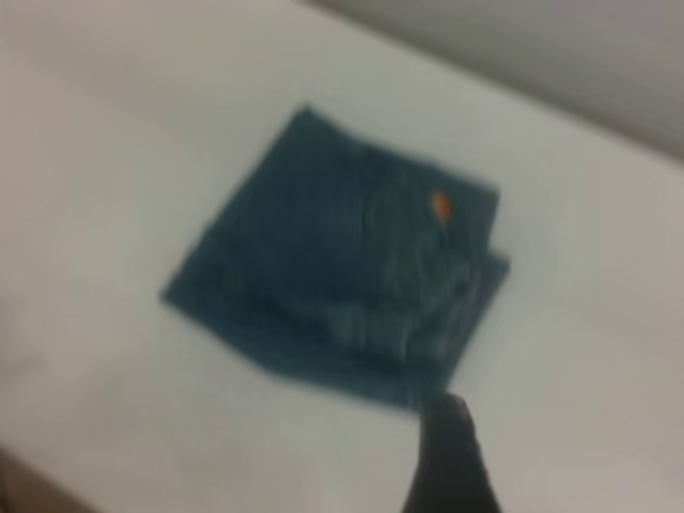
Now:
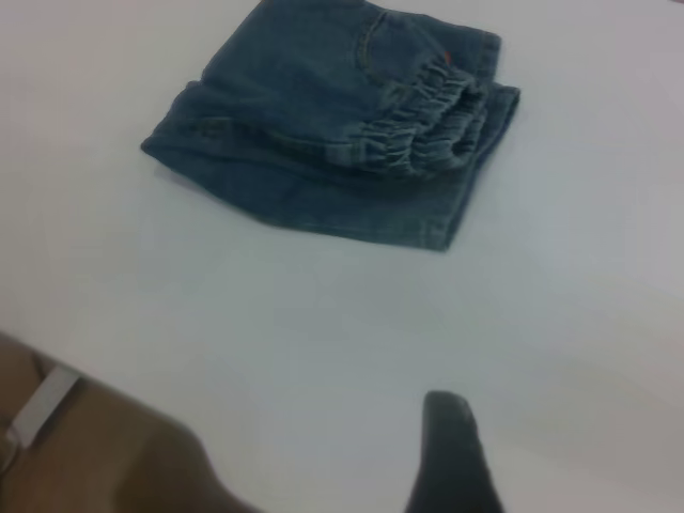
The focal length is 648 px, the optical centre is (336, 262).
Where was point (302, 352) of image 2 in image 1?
out of view
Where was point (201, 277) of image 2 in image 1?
[210, 440]
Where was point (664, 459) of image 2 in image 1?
out of view
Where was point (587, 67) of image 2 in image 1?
[579, 233]
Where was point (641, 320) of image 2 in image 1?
out of view
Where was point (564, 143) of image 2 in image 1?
[548, 320]
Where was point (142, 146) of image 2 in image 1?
[160, 295]
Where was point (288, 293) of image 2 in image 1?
[287, 464]
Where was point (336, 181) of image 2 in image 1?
[337, 350]
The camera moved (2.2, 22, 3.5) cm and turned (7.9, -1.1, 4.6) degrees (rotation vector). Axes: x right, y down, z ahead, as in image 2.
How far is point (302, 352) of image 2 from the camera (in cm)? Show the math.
In image 1: out of view, so can't triangulate
Estimated depth: about 45.0 cm
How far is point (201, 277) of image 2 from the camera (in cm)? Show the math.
In image 1: (210, 440)
Lens distortion: small
Without the rotation = (210, 440) rotated by (-7.9, 1.1, -4.6) degrees = (236, 549)
Parallax in y = 549 - 277 = 272 px
Pixels from centre = 549 - 262 = 287 px
Depth = (focal length * move down - pixels from centre * move ahead) / parallax = (648 * 22 - 287 * 3.5) / 272 = (14256 - 1004.5) / 272 = 13251.5 / 272 = 48.7 cm
